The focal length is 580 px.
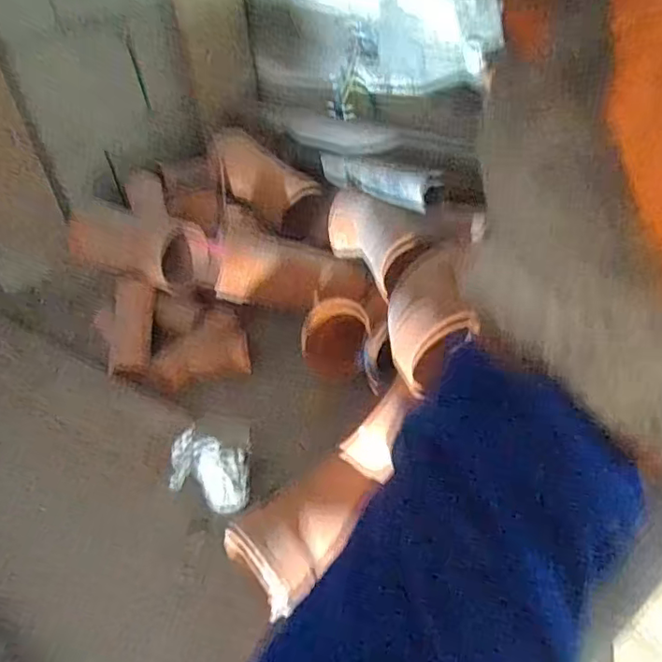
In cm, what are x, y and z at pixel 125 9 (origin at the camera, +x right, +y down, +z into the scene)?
(-38.6, -60.5, 109.2)

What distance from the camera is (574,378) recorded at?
141 millimetres

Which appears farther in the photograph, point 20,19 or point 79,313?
point 79,313

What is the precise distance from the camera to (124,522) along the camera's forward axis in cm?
81.4

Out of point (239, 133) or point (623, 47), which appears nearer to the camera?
point (623, 47)

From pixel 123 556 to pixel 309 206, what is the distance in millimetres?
653

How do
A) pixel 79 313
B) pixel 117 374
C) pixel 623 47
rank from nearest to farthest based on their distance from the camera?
pixel 623 47, pixel 117 374, pixel 79 313

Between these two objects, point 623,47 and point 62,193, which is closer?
point 623,47

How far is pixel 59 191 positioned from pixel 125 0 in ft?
1.24

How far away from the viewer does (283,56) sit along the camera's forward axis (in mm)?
1237

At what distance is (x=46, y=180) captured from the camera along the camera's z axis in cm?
109.2

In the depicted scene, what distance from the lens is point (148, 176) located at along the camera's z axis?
1.18 metres

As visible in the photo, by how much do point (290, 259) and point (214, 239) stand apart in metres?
0.19

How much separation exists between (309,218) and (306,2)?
0.44 metres

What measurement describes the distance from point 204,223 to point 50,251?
12.07 inches

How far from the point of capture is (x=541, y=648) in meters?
0.17

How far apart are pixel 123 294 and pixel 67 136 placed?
0.37 metres

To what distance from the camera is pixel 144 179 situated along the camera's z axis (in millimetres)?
1168

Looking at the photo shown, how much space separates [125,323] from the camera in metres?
0.96

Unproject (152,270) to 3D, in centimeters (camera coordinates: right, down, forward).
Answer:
(-30.1, -10.2, 98.2)

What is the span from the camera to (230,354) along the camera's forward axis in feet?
3.05

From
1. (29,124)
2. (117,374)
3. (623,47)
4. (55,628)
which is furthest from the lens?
(29,124)

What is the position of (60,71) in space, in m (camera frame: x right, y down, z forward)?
(-0.494, -0.473, 1.059)
